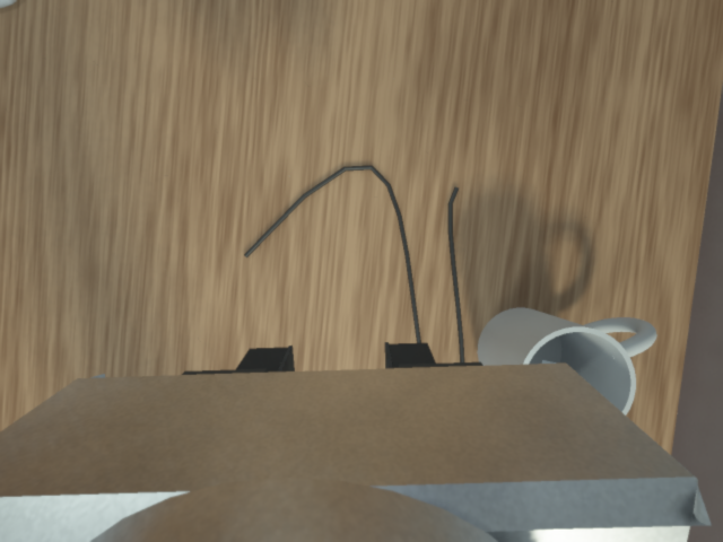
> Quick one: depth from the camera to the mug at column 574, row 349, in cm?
27.1 centimeters.
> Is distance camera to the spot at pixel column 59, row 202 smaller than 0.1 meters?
No.
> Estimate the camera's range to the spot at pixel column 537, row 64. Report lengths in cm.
28.5 centimeters.
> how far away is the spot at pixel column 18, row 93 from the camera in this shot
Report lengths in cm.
29.0 centimeters.
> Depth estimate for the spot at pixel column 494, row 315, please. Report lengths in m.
0.293 meters.
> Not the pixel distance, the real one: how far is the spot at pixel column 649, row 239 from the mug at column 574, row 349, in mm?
109 millimeters.
